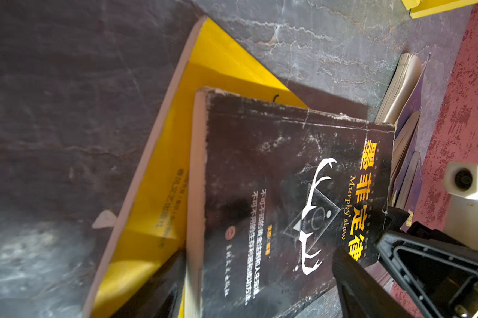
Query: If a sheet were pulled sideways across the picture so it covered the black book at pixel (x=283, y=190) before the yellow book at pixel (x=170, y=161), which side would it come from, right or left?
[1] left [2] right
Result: [2] right
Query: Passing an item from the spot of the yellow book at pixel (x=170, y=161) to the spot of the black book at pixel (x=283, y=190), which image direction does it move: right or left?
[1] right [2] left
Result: [1] right
